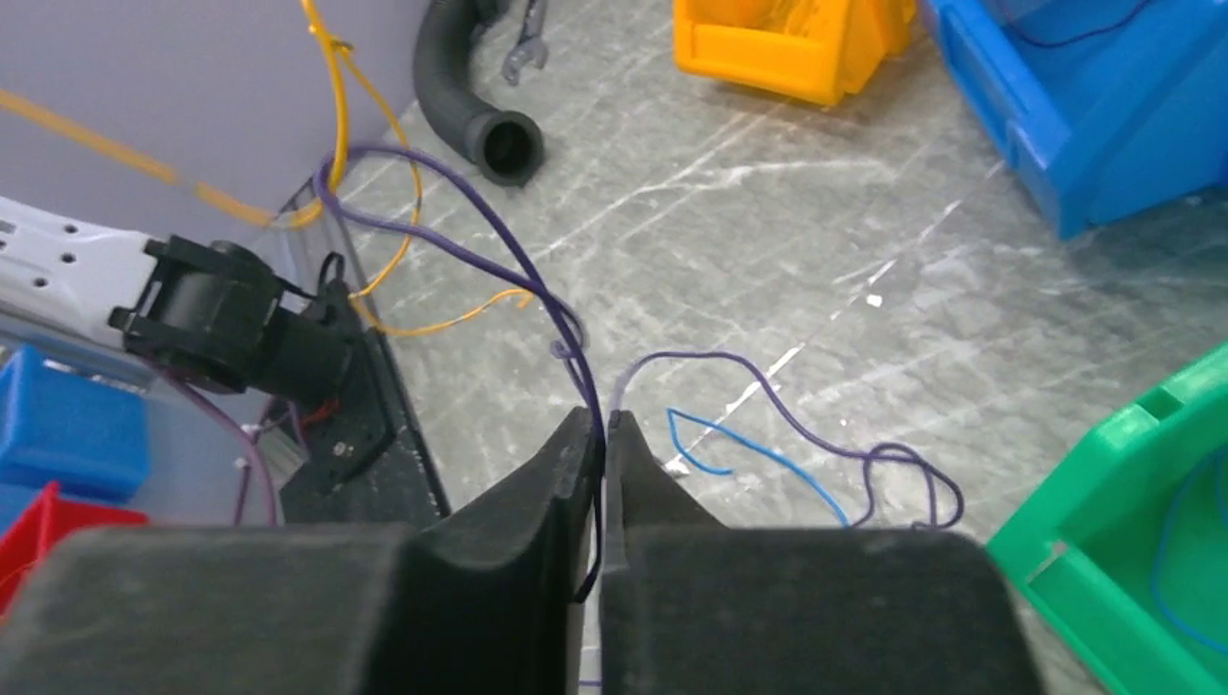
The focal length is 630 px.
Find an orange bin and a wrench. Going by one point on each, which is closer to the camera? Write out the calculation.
Orange bin: pixel (804, 49), depth ≈ 31.9 cm
Wrench: pixel (530, 51), depth ≈ 54.8 cm
Depths: 31.9 < 54.8
Answer: orange bin
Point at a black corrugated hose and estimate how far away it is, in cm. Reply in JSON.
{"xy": [488, 133], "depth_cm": 45.4}
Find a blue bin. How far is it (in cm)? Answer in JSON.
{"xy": [74, 430], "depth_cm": 57.2}
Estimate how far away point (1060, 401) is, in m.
0.239
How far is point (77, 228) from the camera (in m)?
0.360
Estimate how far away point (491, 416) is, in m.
0.397
